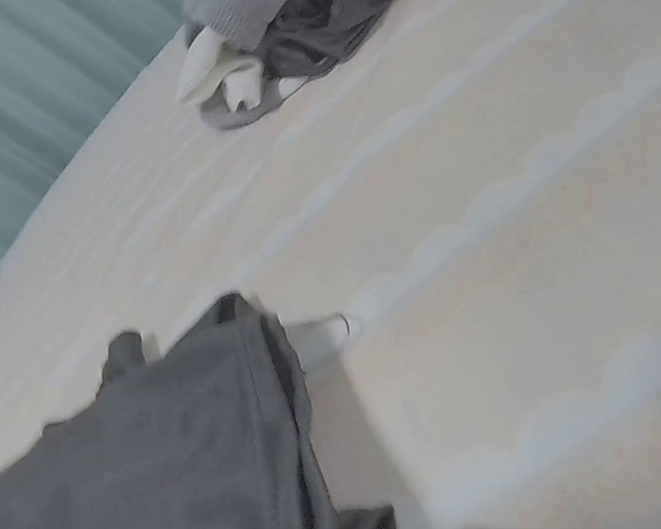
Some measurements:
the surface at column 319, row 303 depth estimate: 7.0 inches.
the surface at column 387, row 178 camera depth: 7.8 inches.
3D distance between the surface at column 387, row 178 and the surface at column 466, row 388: 4.2 inches.
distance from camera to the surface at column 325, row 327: 6.6 inches.
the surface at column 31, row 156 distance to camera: 54.0 inches.
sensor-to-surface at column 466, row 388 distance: 4.9 inches.
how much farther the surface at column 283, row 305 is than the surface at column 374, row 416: 2.2 inches.
